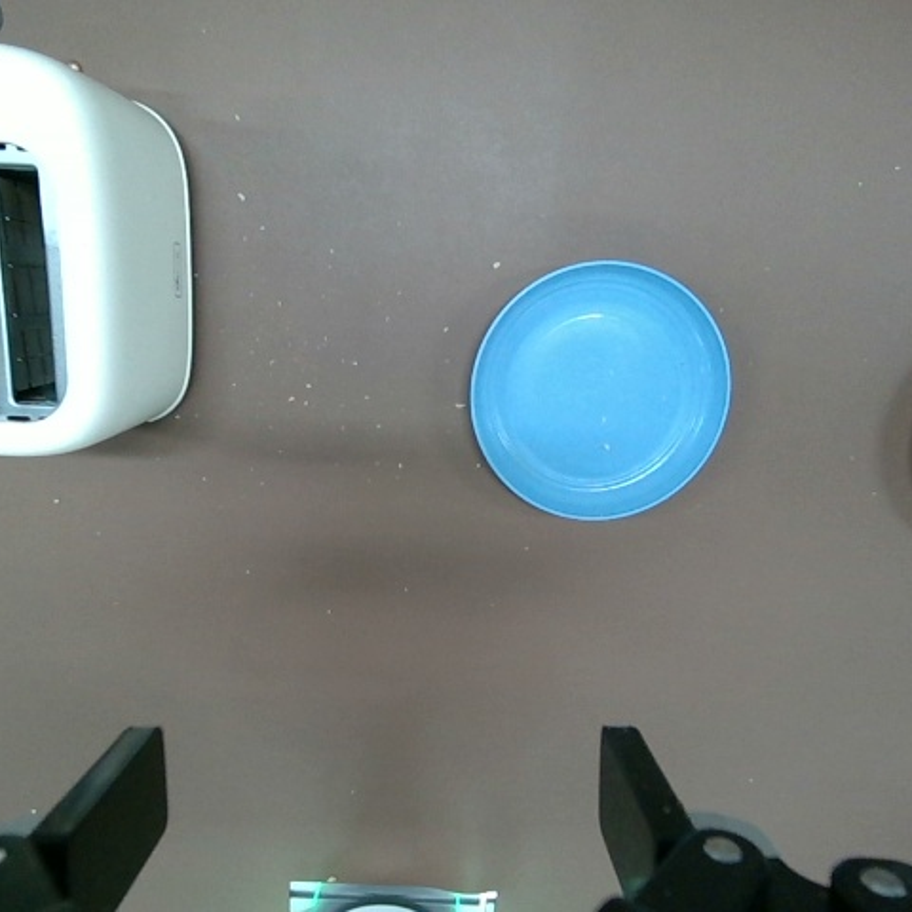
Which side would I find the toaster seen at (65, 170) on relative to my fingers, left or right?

Left.

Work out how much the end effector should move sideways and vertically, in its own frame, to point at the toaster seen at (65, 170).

0.19m to the left; 0.20m up.

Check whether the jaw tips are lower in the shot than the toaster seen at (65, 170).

Yes.

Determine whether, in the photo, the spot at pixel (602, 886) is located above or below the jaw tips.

Below.

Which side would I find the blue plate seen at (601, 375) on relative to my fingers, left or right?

Right.

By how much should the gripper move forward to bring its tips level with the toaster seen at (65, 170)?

0.24m.

